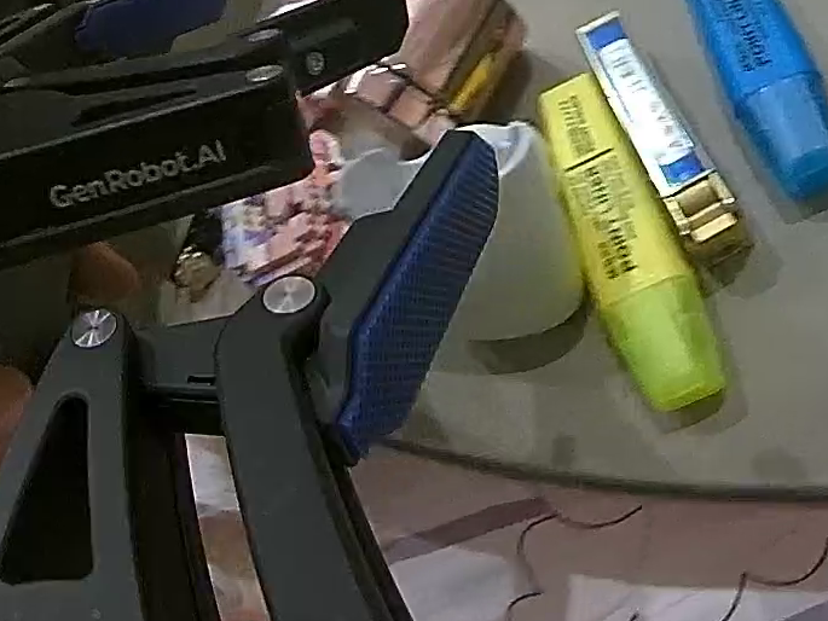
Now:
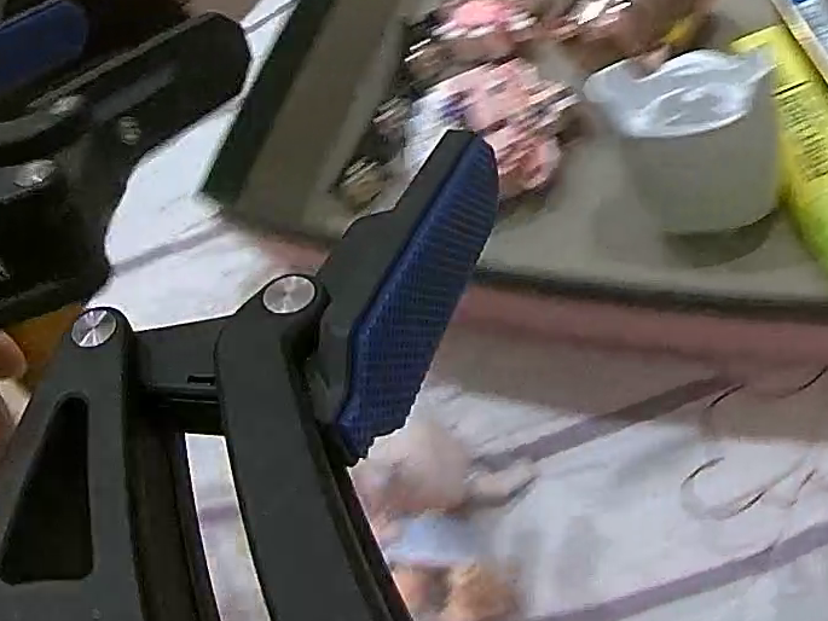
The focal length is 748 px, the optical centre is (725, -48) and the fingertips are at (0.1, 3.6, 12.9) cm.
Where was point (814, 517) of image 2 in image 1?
out of view
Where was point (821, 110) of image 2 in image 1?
[627, 186]
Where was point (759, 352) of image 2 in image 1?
[569, 479]
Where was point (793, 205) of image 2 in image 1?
[597, 306]
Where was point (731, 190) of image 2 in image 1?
[517, 290]
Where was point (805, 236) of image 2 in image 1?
[613, 342]
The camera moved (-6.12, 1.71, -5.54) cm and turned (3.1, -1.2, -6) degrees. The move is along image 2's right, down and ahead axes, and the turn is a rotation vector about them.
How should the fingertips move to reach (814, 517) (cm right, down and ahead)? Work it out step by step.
Same point in image 1: out of view, so can't triangulate
Estimated depth ≈ 16.6 cm
Right of the camera ≈ 2.5 cm
Down from the camera ≈ 16.0 cm
From the fingertips = (right, down, depth) - fingertips = (2.5, 16.0, 16.6) - (0.1, 3.6, 12.9) = (2.4, 12.4, 3.7) cm
Between the fingers? no
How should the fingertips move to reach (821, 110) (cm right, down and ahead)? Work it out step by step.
Same point in image 1: (627, 186)
Lens distortion: small
Corrected for the turn = (627, 186) rotated by (-3.1, 1.2, 6) degrees = (615, 219)
Parallax in x = 615 - 821 = -206 px
Pixels from centre = 615 - 725 = -110 px
Depth = (focal length · move right - pixels from centre · move ahead) / parallax = (748 · (-6.12) - (-110) · (-5.54)) / (-206) = (-4577.76 - 609.4) / (-206) = -5187.16 / (-206) = 25.2 cm
Right of the camera ≈ 3.3 cm
Down from the camera ≈ 5.5 cm
From the fingertips = (right, down, depth) - fingertips = (3.3, 5.5, 25.2) - (0.1, 3.6, 12.9) = (3.2, 1.9, 12.3) cm
Between the fingers? no
